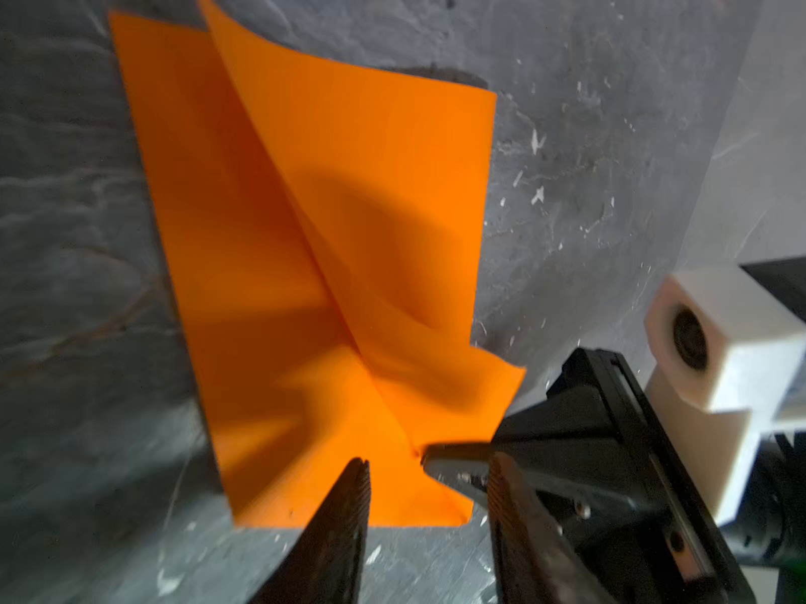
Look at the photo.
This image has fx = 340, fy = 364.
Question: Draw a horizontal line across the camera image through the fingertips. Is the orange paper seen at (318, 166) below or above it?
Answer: above

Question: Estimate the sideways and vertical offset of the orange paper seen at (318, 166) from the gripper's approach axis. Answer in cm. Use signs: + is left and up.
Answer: 2.5, 7.5

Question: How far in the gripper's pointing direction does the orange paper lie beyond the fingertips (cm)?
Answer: 2.2

